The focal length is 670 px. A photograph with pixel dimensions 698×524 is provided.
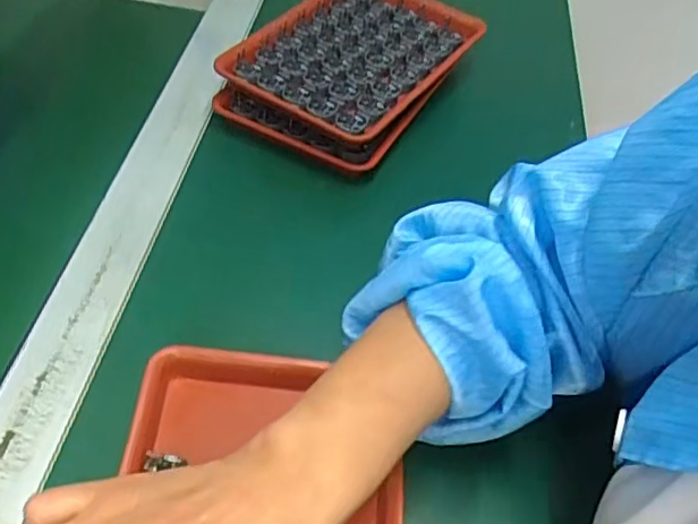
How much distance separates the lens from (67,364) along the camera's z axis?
1.393 ft

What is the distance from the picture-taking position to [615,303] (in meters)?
0.321

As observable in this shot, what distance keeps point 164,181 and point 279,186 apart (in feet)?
0.331

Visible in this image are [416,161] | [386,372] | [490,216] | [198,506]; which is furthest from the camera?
[416,161]

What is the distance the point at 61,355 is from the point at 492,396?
0.888 ft

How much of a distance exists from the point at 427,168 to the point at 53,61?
535 millimetres

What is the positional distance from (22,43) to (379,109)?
0.586m

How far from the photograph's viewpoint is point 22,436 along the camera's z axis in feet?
1.282

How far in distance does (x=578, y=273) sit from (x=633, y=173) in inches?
2.23

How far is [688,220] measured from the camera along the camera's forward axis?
0.901ft

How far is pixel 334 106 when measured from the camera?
566mm

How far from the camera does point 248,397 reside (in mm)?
431

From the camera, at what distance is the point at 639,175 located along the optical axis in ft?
0.991

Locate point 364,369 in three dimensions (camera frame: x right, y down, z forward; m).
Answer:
(0.007, 0.052, 0.327)

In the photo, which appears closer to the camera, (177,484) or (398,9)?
(177,484)

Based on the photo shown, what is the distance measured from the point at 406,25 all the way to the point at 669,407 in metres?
0.472

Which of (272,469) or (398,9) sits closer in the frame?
(272,469)

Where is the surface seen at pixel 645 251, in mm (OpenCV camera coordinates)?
(128, -4, 293)

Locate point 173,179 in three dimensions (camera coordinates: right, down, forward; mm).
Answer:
(-153, -72, 586)

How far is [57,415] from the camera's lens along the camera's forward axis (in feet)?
1.318

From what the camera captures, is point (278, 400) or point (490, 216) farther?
point (278, 400)

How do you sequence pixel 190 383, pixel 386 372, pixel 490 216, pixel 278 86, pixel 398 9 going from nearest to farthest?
pixel 386 372 < pixel 490 216 < pixel 190 383 < pixel 278 86 < pixel 398 9

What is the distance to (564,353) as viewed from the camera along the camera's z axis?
367 mm
